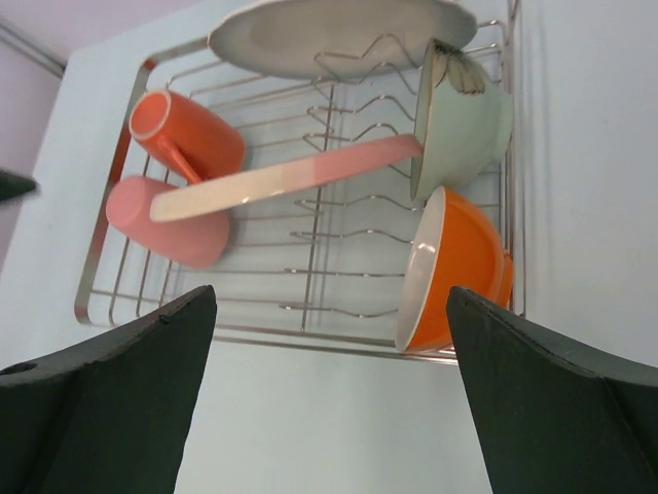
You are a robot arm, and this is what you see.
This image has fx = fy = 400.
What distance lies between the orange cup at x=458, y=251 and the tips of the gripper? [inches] Estimated at 4.6 in.
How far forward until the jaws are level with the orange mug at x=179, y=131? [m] 0.249 m more.
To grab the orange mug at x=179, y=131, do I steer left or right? Pretty sure it's left.
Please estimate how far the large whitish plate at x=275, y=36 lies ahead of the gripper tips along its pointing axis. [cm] Still 24.6 cm.
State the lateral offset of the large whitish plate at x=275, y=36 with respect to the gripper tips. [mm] About 45 mm to the left.
